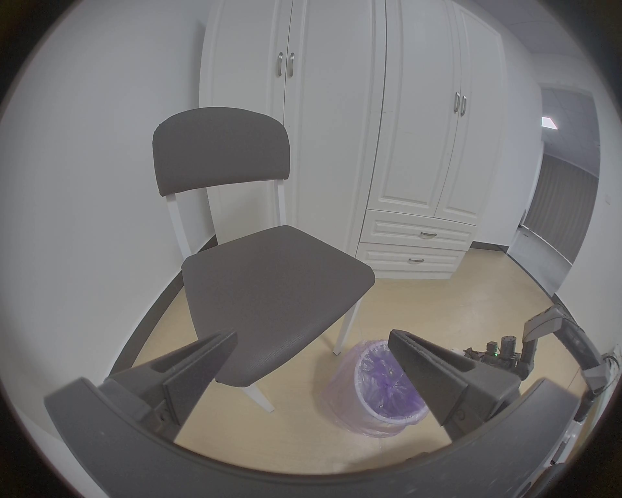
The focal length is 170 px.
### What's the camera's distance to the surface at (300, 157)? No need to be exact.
66 cm

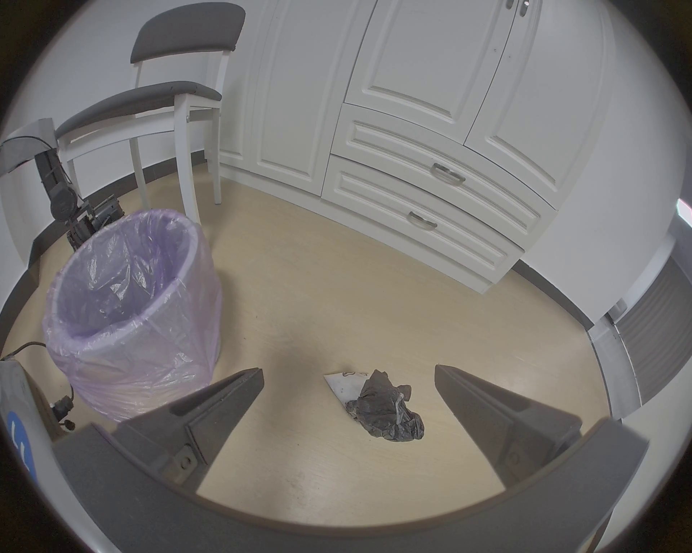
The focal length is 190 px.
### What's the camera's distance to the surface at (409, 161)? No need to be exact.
52 cm

